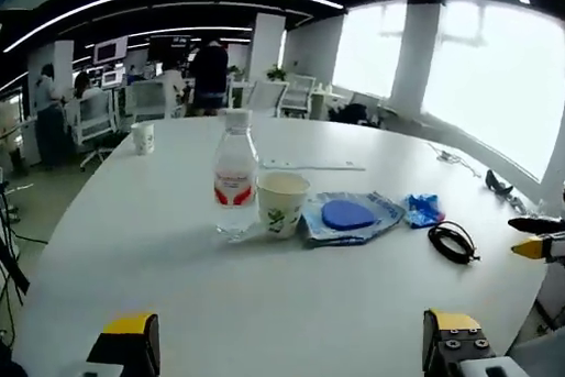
### teleop here, will the paper cup at (279,221) fit between the pads at 10 centimeters open? Yes or no?
Yes

### Can you tell me which is farther away, the paper cup at (279,221) or the small blue packet at (423,212)?
The small blue packet

### What would the paper cup at (279,221) measure tip to tip? Use centimetres.
9.6 centimeters

